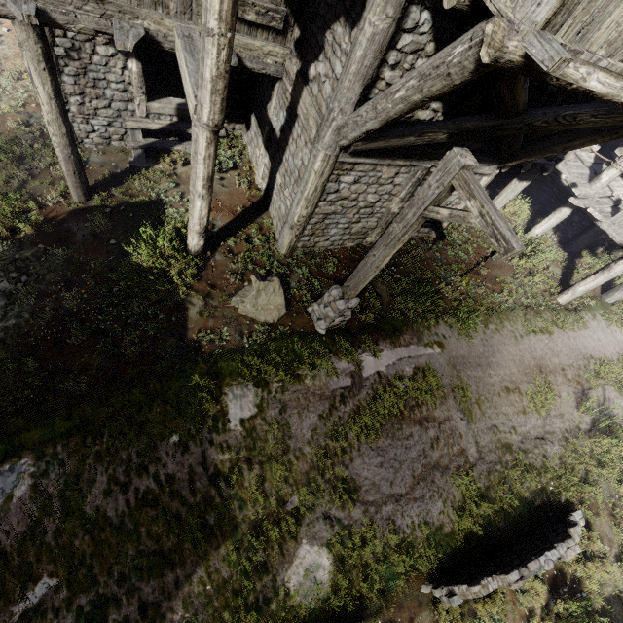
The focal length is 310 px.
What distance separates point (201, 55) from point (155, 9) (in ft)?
8.41

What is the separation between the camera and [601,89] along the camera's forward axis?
12.1 feet

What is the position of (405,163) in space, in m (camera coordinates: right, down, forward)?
(2.06, -3.25, 6.82)

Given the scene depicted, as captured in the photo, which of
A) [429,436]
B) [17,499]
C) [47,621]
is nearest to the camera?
[47,621]

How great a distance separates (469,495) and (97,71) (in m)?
13.3

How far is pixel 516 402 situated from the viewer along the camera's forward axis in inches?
316

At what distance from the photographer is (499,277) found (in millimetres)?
10266

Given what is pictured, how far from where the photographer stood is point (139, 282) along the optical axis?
7.04 meters

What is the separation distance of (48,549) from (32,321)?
14.2 feet

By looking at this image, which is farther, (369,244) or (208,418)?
(369,244)

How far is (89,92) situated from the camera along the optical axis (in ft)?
26.5

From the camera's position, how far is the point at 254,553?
536cm

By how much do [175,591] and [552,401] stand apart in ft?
30.9

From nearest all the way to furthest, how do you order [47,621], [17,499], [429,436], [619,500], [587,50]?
[587,50]
[47,621]
[17,499]
[429,436]
[619,500]

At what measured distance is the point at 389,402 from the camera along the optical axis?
7113mm

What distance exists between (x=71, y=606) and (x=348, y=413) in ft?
17.6

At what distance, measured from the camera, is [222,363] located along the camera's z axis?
265 inches

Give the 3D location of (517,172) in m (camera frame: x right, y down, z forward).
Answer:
(9.03, -6.08, 13.66)

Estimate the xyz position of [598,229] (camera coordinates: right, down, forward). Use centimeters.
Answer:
(1032, -296, 1121)

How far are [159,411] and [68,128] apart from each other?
6.32 meters

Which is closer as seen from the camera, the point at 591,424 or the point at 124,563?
the point at 124,563

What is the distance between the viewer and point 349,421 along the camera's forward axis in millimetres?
6715
